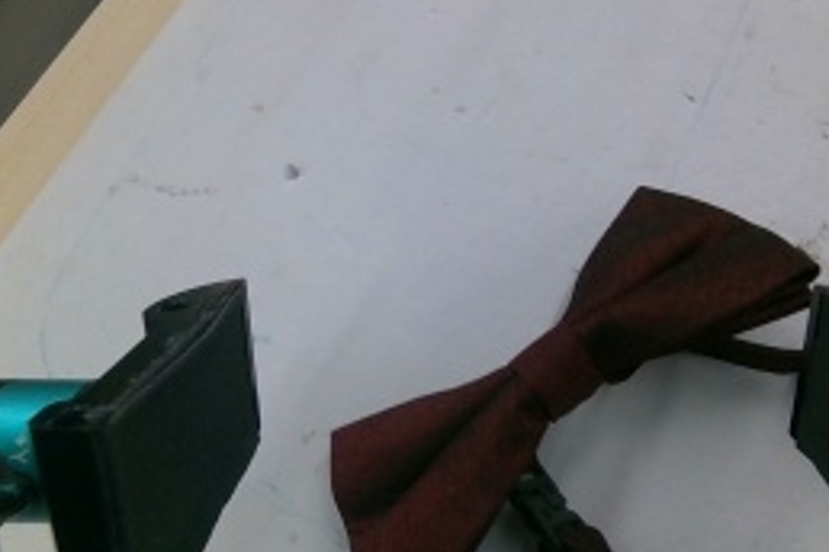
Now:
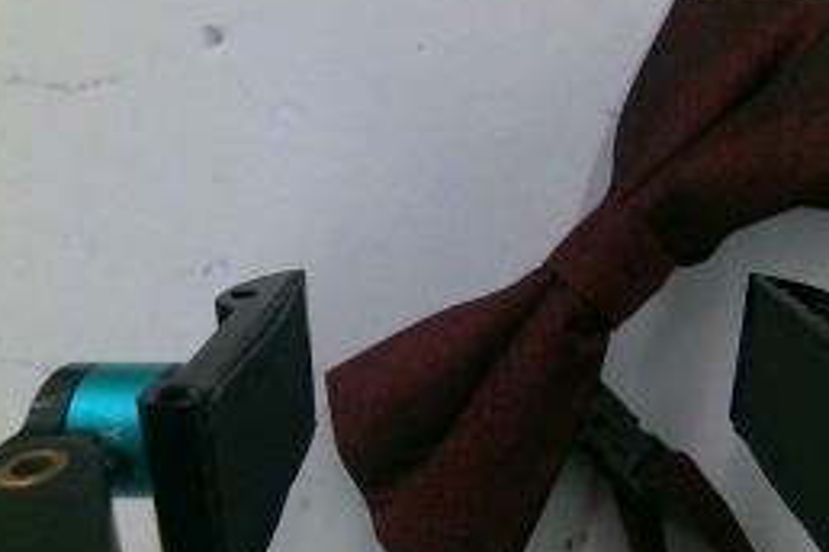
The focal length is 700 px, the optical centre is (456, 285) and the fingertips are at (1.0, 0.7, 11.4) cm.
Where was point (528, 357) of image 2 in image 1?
[486, 425]
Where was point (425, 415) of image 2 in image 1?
[404, 464]
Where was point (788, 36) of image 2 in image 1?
[699, 235]
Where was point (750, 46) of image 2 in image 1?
[672, 237]
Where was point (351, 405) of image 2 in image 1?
[348, 456]
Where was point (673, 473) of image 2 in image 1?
[588, 541]
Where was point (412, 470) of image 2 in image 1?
[387, 507]
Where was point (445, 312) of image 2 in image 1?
[431, 395]
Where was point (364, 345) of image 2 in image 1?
[364, 413]
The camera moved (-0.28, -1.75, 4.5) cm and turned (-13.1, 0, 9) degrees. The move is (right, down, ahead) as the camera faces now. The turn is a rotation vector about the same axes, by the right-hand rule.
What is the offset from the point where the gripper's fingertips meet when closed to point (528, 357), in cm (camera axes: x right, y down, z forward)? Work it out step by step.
Same point in image 1: (486, 425)
Lens distortion: small
With the camera's turn undone = (486, 425) rotated by (13.1, 0, -9) degrees = (494, 258)
Shift in y = 258 - 357 = -99 px
Pixels from centre = 258 - 285 = -27 px
Depth = (focal length * move down - pixels from centre * move ahead) / shift = (700 * (-1.75) - (-27) * 4.5) / (-99) = (-1225 - (-121.5)) / (-99) = -1103.5 / (-99) = 11.1 cm
Right of the camera = (x - centre x) * depth / focal length = (528 - 456) * 11.1 / 700 = 1.1 cm
Down from the camera = (y - centre y) * depth / focal length = (357 - 285) * 11.1 / 700 = 1.1 cm
From the fingertips = (right, down, depth) - fingertips = (1.1, 1.1, 11.1) - (1.0, 0.7, 11.4) = (0.1, 0.4, -0.3) cm
Is that point where the fingertips would close? yes
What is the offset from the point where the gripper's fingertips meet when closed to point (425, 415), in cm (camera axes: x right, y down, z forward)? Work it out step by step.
Same point in image 1: (404, 464)
Lens distortion: small
With the camera's turn undone = (404, 464) rotated by (13.1, 0, -9) degrees = (421, 307)
Shift in y = 307 - 415 = -108 px
Pixels from centre = 307 - 285 = 22 px
Depth = (focal length * move down - pixels from centre * move ahead) / shift = (700 * (-1.75) - 22 * 4.5) / (-108) = (-1225 - 99) / (-108) = -1324 / (-108) = 12.3 cm
Right of the camera = (x - centre x) * depth / focal length = (425 - 456) * 12.3 / 700 = -0.5 cm
Down from the camera = (y - centre y) * depth / focal length = (415 - 285) * 12.3 / 700 = 2.3 cm
From the fingertips = (right, down, depth) - fingertips = (-0.5, 2.3, 12.3) - (1.0, 0.7, 11.4) = (-1.5, 1.6, 0.9) cm
Is that point where the fingertips would close? maybe
